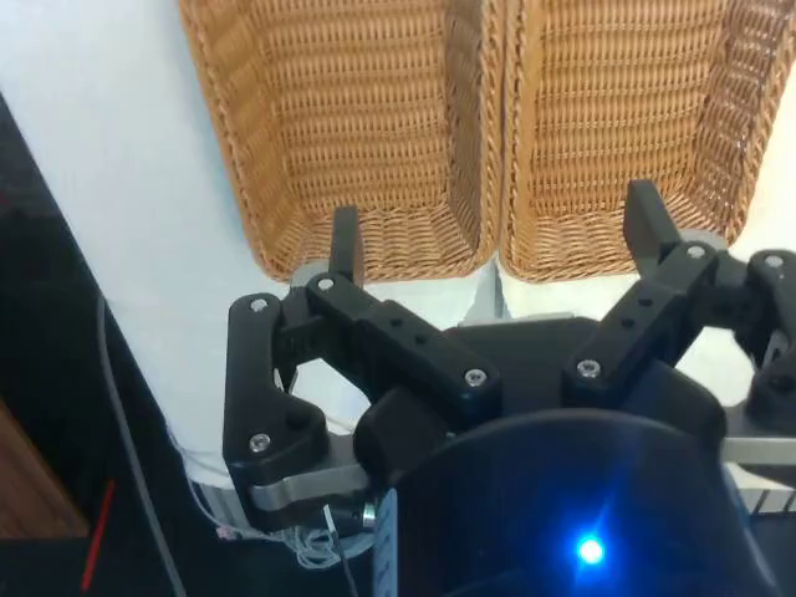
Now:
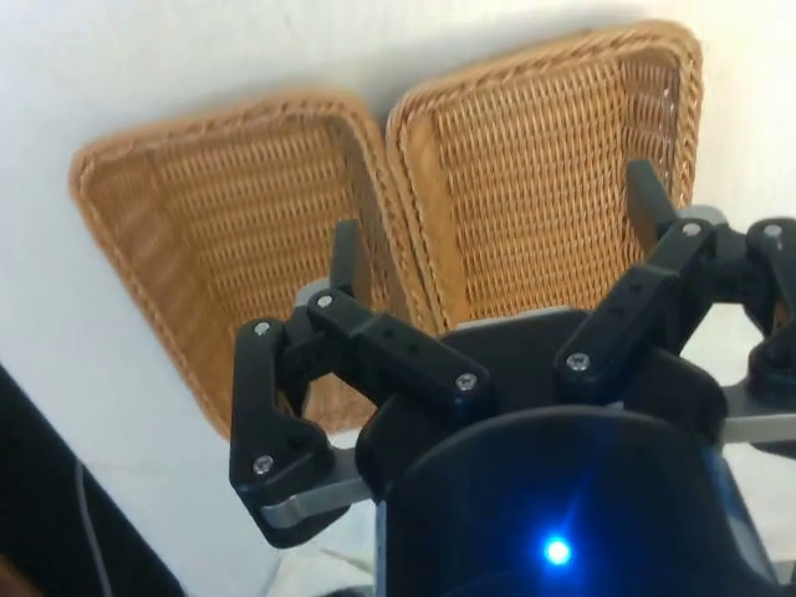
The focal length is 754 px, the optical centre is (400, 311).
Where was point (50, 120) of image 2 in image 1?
out of view
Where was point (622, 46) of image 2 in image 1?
out of view
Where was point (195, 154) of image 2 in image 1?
out of view
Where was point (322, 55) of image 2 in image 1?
out of view
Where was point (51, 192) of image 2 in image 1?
out of view
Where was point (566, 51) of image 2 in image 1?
out of view
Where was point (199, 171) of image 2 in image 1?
out of view
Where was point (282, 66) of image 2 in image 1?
out of view
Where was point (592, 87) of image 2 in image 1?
out of view
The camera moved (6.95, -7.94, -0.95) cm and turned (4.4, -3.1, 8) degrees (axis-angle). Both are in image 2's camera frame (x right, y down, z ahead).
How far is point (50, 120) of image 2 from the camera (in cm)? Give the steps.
Match in image 1: out of view, so can't triangulate
Depth by eye ≈ 51.3 cm
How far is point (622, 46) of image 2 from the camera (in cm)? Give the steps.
Match in image 1: out of view, so can't triangulate
Depth by eye ≈ 44.1 cm
